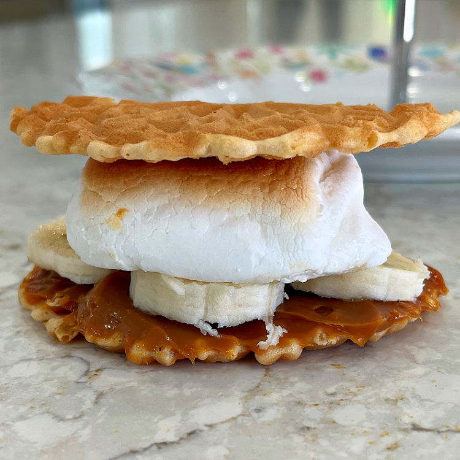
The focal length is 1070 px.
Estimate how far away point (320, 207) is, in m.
0.20
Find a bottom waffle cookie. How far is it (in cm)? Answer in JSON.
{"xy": [187, 340], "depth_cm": 20.2}
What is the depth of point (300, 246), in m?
0.20
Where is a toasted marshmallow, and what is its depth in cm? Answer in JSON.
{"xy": [227, 219], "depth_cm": 20.0}
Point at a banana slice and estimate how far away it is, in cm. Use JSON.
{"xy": [204, 300], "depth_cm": 20.4}
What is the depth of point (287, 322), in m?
0.21
